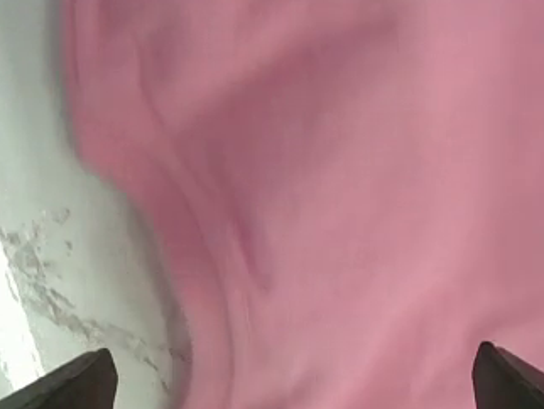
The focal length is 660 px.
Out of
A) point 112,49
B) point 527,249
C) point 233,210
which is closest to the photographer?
point 112,49

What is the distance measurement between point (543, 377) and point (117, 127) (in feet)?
0.591

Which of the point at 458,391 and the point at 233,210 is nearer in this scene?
the point at 233,210

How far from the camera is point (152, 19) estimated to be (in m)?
0.243

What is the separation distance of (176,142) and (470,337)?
0.167 meters

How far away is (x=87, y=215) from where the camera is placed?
0.825 ft

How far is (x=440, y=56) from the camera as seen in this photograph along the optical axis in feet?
0.906

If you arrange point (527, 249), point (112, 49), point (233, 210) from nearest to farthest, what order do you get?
point (112, 49) < point (233, 210) < point (527, 249)

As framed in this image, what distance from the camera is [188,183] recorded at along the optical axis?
259mm

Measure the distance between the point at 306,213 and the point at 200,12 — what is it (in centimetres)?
8.7

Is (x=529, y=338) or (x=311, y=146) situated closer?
(x=311, y=146)

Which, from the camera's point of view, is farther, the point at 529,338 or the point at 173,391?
the point at 529,338

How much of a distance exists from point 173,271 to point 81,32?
0.093 m

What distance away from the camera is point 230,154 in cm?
26.1

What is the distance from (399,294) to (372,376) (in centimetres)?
4.1

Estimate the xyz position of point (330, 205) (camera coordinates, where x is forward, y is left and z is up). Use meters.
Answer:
(0.277, -0.024, -0.001)

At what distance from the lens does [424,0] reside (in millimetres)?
270

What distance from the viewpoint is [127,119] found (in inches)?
9.77

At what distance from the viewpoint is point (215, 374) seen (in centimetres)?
27.9

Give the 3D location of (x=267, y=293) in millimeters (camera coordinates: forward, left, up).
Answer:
(278, 2, -38)

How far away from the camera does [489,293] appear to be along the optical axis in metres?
0.309

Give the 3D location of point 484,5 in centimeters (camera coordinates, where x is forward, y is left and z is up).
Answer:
(27.7, -8.7, 8.1)

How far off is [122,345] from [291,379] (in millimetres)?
76
